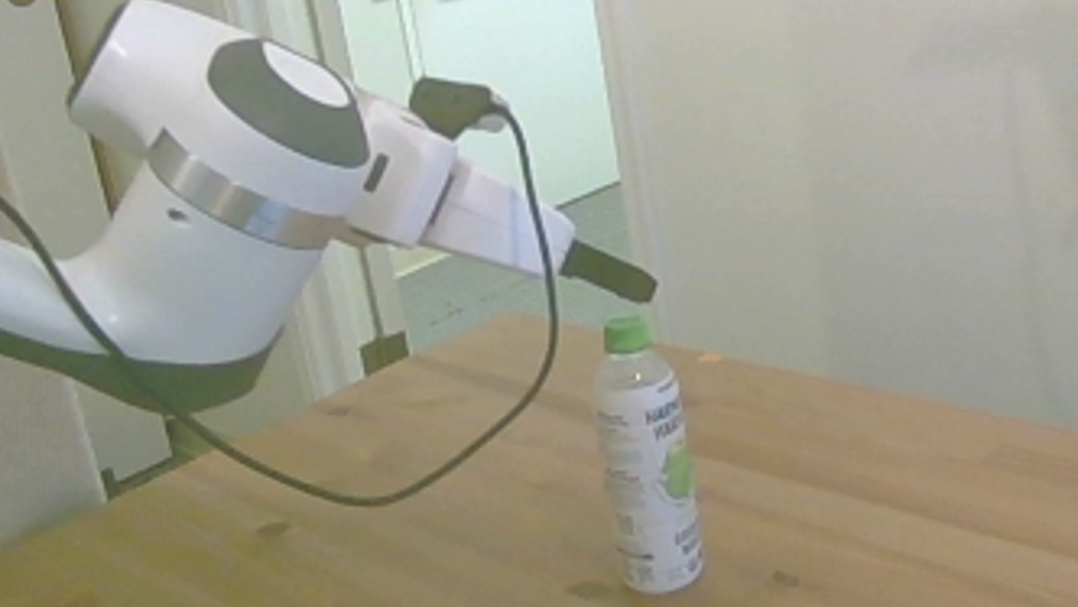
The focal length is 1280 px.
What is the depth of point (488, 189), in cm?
68.7
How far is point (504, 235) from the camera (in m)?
0.69
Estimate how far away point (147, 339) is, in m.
0.59
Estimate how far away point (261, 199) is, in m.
0.58
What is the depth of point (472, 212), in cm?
68.4
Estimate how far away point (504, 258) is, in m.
0.69
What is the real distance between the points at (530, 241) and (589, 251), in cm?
7.5
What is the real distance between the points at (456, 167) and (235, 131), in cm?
13.5
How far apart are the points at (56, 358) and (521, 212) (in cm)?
23.5
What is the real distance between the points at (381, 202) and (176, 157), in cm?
12.2
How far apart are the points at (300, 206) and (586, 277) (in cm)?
21.8
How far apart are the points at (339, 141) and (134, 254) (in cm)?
10.5
